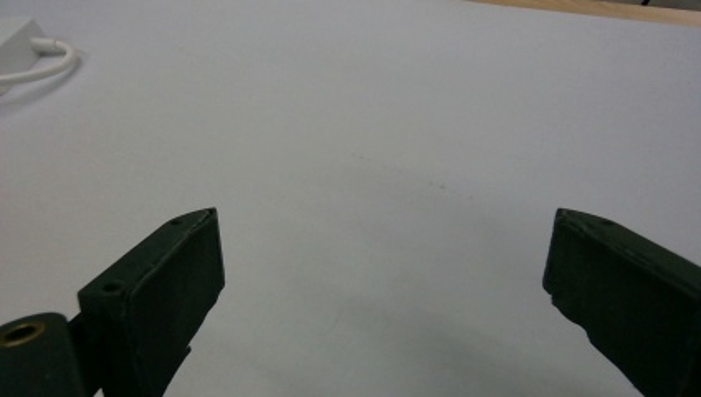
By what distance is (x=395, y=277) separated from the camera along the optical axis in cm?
14.5

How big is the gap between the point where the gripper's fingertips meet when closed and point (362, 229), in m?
0.05

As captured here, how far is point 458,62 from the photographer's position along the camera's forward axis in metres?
0.25

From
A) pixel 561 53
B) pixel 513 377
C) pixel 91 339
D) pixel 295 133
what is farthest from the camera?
pixel 561 53

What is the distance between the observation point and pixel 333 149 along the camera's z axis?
0.651 feet

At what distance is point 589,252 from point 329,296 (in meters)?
0.09

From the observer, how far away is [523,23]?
0.939ft

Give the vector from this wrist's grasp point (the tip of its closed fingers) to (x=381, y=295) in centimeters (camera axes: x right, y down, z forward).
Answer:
(0.3, 3.1, 2.7)

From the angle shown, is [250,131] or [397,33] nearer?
[250,131]

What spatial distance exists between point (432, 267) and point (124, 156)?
0.598 ft

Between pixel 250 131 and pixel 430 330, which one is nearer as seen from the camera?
pixel 430 330

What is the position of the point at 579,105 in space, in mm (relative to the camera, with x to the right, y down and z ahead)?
(136, -55, 211)

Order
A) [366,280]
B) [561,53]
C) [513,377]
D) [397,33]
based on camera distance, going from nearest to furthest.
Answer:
[513,377], [366,280], [561,53], [397,33]

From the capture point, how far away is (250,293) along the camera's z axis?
14.4cm

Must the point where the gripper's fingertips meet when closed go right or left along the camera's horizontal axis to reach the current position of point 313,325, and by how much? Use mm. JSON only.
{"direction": "left", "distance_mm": 22}

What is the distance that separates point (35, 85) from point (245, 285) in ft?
0.85

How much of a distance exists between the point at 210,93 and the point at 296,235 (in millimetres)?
142

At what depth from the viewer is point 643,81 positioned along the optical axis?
0.22 meters

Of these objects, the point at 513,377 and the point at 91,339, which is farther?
the point at 513,377

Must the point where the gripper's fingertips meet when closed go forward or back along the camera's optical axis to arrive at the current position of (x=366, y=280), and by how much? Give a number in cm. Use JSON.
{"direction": "forward", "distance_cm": 3.2}

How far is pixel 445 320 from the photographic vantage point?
0.13 m

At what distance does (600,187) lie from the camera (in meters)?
0.17

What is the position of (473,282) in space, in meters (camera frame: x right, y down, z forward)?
(0.049, 0.033, 0.141)

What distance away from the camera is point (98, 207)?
18.1cm

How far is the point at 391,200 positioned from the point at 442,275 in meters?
0.04

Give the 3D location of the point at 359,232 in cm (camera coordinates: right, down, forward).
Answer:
(0.4, 1.5, 16.0)

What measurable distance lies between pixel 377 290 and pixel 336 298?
16 mm
